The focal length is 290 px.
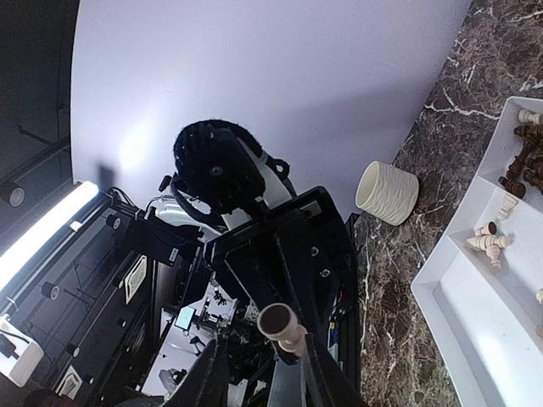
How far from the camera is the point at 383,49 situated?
21.12 inches

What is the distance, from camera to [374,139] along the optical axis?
0.657m

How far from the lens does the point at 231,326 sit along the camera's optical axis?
3.504 m

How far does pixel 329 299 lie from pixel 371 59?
0.567 meters

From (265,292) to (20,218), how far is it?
10.042 feet

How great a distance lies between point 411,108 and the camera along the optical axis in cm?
58.9

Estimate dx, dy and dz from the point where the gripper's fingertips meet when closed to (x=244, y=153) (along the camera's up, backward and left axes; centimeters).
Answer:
(7.9, -6.4, 1.1)

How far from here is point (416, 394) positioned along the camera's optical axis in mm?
261

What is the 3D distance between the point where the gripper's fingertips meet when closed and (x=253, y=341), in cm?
377.5

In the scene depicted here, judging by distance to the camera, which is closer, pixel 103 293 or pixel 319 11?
pixel 319 11

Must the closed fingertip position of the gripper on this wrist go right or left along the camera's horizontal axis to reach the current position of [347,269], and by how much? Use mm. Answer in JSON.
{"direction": "right", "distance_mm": 62}

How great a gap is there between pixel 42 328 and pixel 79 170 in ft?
10.773

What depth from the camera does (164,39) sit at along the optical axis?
1.946ft

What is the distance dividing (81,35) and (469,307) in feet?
3.260

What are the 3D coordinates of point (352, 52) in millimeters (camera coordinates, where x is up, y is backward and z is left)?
(331, -555, -194)

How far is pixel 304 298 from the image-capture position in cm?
14.9

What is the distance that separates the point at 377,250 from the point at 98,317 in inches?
171.38

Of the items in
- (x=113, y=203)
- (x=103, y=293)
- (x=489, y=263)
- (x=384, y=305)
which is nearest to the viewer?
(x=489, y=263)

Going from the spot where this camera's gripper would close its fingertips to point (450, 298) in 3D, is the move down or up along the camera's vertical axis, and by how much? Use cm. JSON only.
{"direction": "down", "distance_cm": 6.0}

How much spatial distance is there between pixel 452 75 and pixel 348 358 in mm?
563

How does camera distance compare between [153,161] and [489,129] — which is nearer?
[489,129]

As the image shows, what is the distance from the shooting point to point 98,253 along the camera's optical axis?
358.7cm

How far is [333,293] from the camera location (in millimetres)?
189

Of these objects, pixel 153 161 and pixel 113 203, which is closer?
pixel 153 161

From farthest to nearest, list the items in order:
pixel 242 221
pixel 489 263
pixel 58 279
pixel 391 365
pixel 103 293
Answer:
1. pixel 103 293
2. pixel 58 279
3. pixel 391 365
4. pixel 489 263
5. pixel 242 221

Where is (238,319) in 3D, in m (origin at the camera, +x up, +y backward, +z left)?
(-1.482, -3.543, 0.320)

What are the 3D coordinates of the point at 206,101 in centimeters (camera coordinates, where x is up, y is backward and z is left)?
(25.3, -67.6, 14.0)
